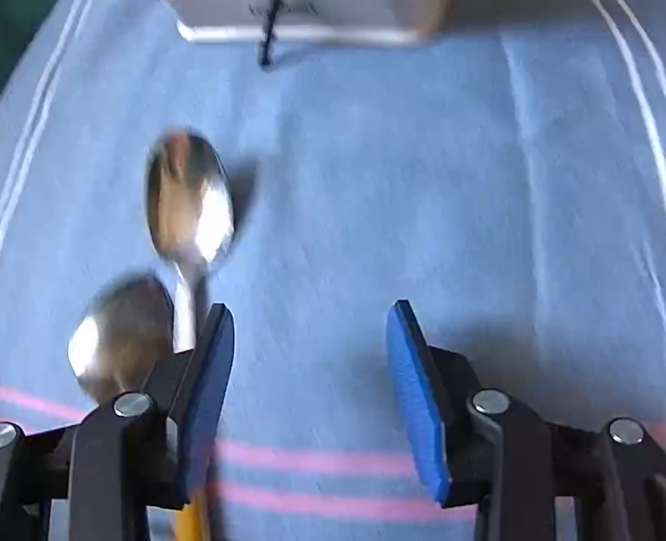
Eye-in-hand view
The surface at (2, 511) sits 4.9 centimeters from the camera.
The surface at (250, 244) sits 17.0 centimeters from the camera.
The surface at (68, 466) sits 6.5 centimeters from the camera.
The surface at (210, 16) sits 19.5 centimeters from the camera.
